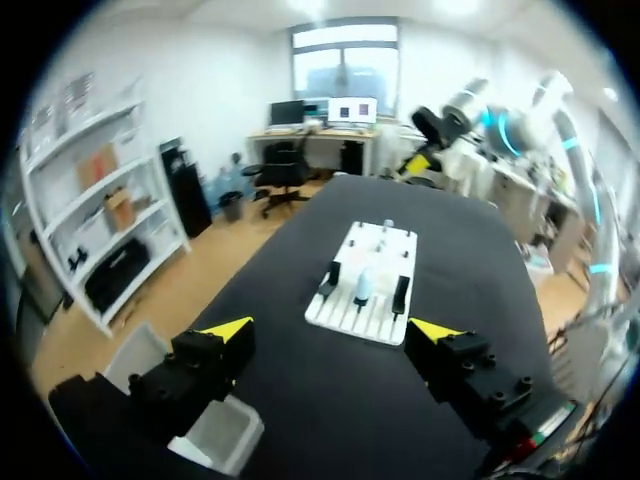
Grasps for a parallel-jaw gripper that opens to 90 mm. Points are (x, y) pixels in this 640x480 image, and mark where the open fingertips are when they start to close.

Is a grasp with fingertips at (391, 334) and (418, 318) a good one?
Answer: No

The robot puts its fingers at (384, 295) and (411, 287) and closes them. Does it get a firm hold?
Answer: Yes

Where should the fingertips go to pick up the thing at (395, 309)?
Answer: [[386, 300], [410, 305]]

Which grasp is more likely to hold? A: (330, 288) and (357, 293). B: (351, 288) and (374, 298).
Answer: B

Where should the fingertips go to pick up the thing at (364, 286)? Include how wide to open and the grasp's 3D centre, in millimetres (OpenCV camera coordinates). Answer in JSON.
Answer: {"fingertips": [[350, 289], [376, 296]], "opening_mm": 45, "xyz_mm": [54, 77, 324]}

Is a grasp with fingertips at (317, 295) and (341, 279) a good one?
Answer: No

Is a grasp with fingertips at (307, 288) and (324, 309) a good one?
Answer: No

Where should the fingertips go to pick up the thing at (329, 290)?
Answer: [[316, 282], [344, 292]]

